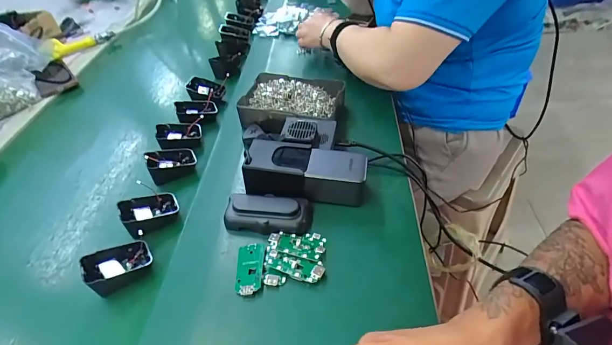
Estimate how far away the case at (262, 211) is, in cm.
44.7
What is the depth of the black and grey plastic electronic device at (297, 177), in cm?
47.0
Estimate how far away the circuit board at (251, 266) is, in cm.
40.3
